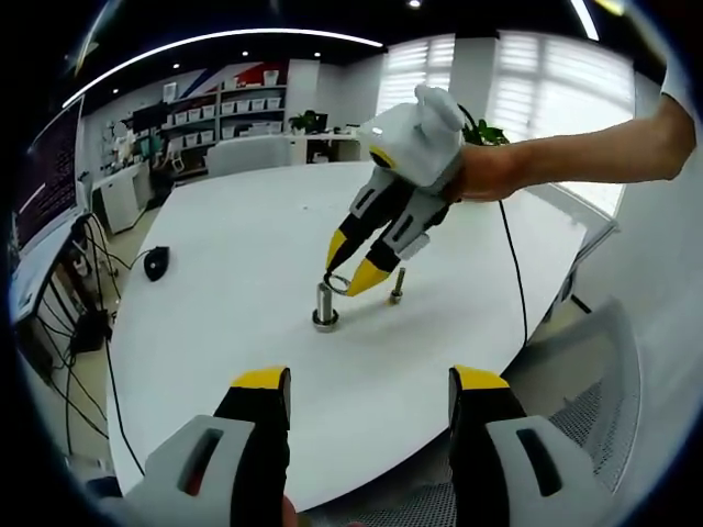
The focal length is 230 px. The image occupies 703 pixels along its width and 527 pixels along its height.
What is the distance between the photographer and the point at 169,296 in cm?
29.9

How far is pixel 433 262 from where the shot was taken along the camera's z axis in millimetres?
458

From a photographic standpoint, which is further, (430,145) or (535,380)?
(535,380)

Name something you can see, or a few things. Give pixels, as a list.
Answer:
- washer (338,286)

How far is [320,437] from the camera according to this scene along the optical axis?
0.185 m

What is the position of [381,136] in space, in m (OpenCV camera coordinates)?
(0.015, -0.097, 0.151)

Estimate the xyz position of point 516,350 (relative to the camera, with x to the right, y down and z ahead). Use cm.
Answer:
(24.1, 12.8, 28.8)

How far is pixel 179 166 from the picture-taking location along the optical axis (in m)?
2.794

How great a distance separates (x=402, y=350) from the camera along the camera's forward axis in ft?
0.936

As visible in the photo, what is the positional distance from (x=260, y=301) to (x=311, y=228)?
0.812ft

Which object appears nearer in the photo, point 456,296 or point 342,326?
point 342,326

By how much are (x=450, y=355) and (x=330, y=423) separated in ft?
0.585

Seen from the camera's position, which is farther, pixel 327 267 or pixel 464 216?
pixel 464 216

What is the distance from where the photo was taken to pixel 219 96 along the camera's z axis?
273.0 centimetres

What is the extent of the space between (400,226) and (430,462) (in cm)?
24.8

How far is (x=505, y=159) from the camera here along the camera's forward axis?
0.178 meters

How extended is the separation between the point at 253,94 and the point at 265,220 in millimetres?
4466

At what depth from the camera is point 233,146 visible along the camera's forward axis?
2.936 feet
